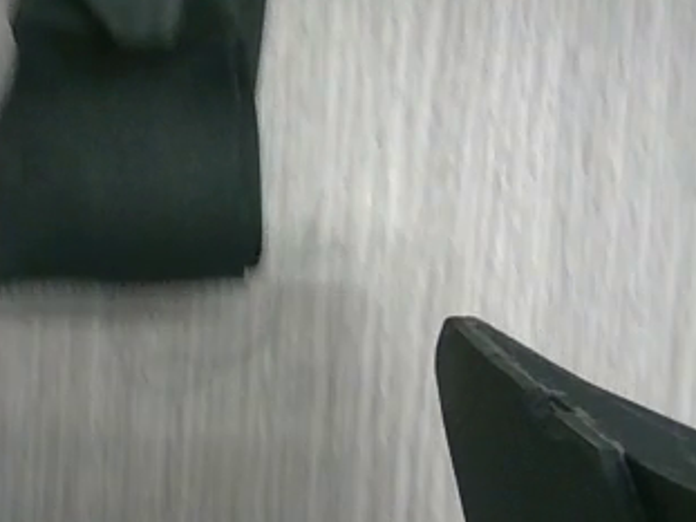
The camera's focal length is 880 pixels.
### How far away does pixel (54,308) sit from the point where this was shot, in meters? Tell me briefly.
The camera sees pixel (54,308) at a depth of 0.178 meters.

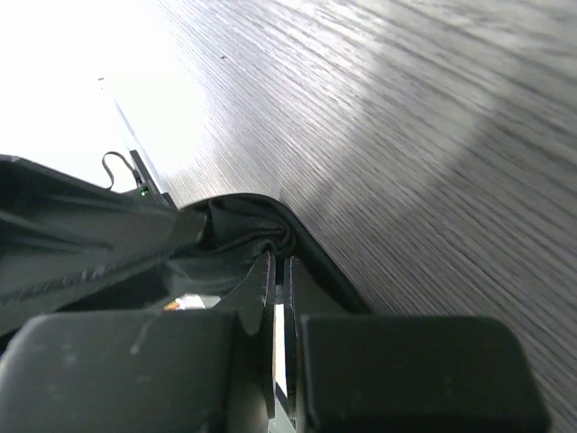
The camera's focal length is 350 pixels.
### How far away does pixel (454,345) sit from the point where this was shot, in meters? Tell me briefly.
The camera sees pixel (454,345) at a depth of 0.033 meters.

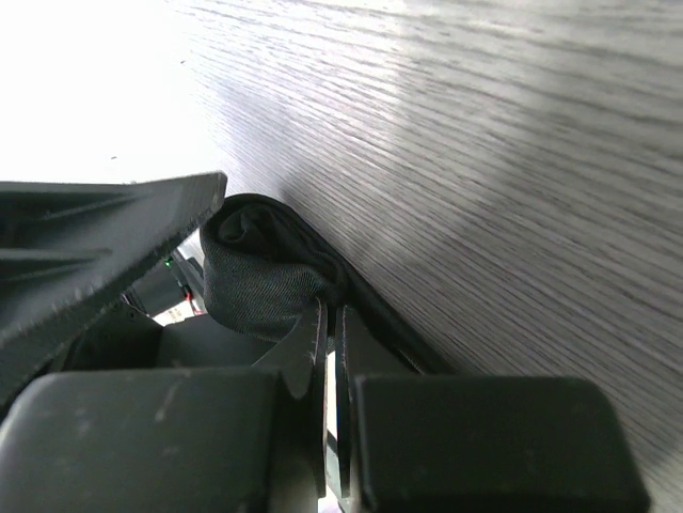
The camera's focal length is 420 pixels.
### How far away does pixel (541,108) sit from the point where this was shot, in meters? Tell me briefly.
The camera sees pixel (541,108) at a depth of 0.064 meters.

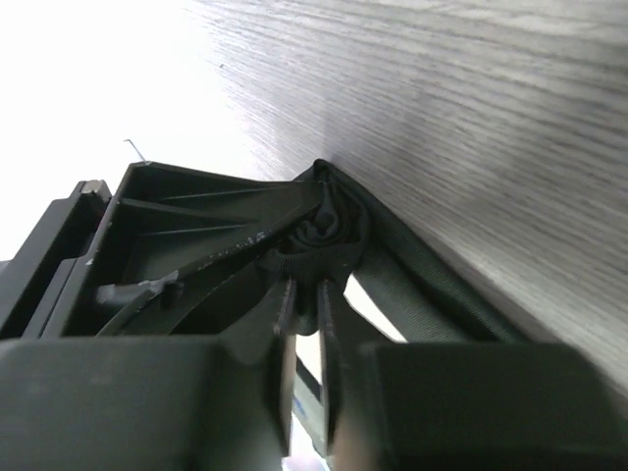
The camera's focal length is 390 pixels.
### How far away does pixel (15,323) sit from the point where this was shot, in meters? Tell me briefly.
The camera sees pixel (15,323) at a depth of 0.103 meters.

